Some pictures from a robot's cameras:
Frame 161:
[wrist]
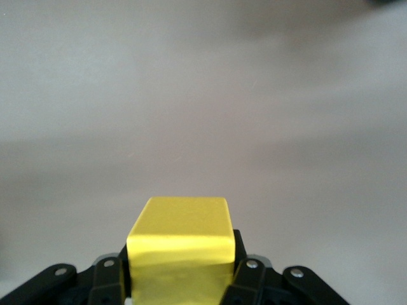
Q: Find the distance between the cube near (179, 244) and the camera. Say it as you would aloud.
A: One hundred fifteen millimetres.
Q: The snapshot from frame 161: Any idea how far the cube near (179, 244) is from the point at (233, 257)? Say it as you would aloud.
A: Twenty-six millimetres.
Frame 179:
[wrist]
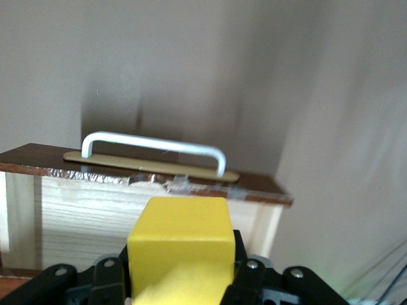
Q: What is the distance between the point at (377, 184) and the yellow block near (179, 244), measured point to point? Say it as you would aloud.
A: Five hundred thirty-four millimetres.
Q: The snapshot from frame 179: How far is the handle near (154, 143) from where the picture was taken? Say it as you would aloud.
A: Two hundred eighty-four millimetres.
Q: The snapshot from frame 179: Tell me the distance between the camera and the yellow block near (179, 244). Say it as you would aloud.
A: One hundred fourteen millimetres.
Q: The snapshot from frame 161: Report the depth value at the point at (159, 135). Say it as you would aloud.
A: Four hundred ninety-five millimetres.
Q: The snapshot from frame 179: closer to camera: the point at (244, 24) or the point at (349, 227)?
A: The point at (244, 24).
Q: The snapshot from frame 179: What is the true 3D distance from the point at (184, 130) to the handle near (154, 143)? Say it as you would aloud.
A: One hundred fifty-eight millimetres.
